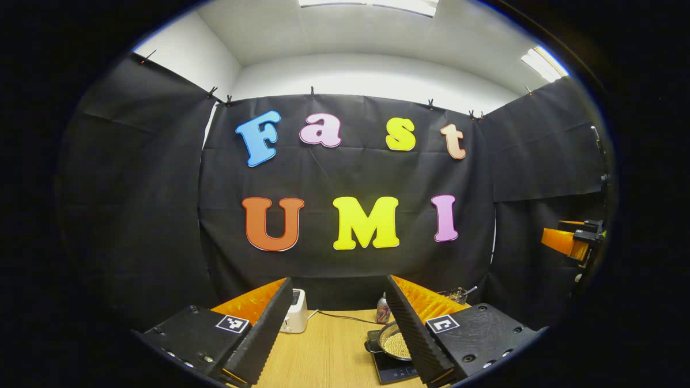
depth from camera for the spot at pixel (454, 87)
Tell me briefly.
110.6 cm.
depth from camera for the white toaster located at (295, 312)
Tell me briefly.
49.6 cm.
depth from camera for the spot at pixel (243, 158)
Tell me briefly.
85.1 cm.
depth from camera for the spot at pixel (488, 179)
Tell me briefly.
88.5 cm.
